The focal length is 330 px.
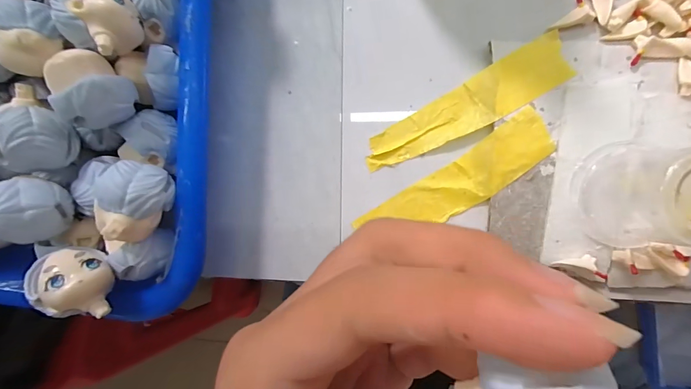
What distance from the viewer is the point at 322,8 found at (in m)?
0.142

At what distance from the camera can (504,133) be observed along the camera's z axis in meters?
0.127

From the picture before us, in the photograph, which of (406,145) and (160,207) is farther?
(406,145)

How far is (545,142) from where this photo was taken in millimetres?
125

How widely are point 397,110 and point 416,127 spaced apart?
0.011m

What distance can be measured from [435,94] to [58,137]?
5.51 inches

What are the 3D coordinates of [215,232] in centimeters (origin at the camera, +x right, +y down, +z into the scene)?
(-5.1, 1.5, 12.8)

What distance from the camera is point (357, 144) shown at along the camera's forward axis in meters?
0.141

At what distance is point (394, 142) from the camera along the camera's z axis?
13.7 centimetres

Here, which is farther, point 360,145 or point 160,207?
point 360,145

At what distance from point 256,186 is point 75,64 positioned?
72 millimetres

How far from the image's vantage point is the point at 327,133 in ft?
0.470

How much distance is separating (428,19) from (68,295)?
0.536 ft

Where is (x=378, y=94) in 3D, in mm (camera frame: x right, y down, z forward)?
(14, -42, 140)

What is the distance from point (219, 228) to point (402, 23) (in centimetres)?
11.3

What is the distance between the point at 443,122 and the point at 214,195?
0.096 metres

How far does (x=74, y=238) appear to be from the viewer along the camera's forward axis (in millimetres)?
128

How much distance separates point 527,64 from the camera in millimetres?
125

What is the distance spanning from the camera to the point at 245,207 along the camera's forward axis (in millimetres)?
141

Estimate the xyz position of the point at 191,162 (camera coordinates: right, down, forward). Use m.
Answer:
(-0.056, -0.012, 0.121)
